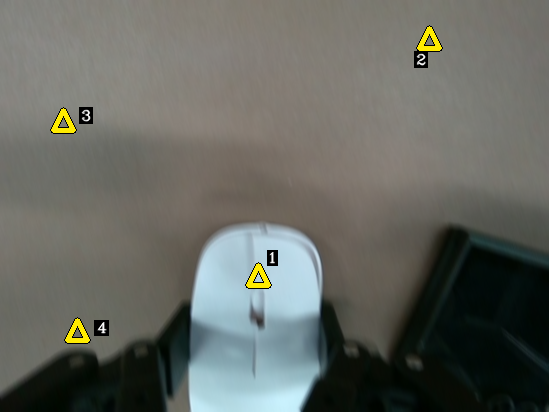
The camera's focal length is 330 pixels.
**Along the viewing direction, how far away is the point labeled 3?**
13.6 cm

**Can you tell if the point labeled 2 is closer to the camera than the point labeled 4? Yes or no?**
yes

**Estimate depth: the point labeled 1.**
13.7 cm

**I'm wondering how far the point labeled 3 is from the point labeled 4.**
9.6 cm

